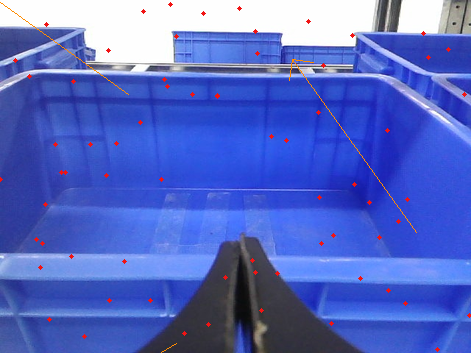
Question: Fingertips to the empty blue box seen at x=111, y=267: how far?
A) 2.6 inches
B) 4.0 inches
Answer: A

